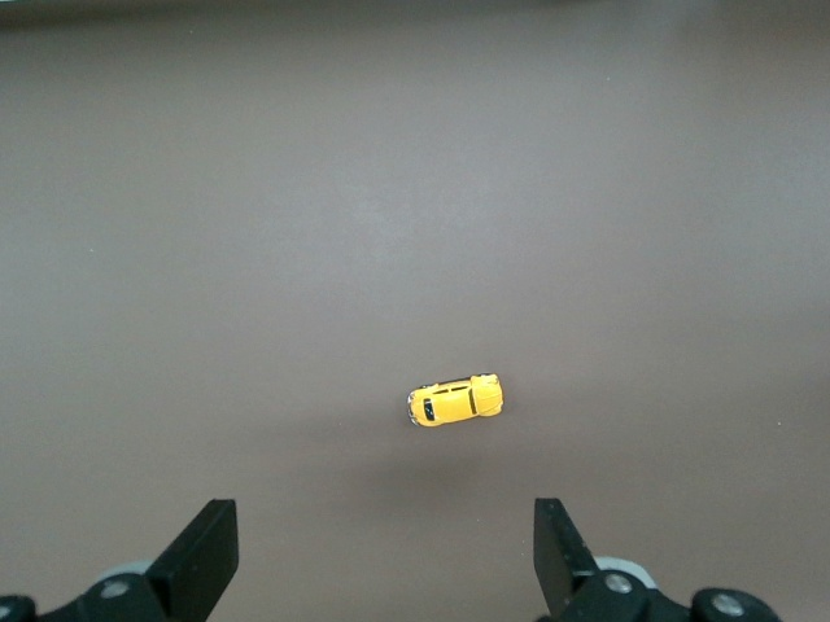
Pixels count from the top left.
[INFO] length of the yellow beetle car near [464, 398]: 4 inches
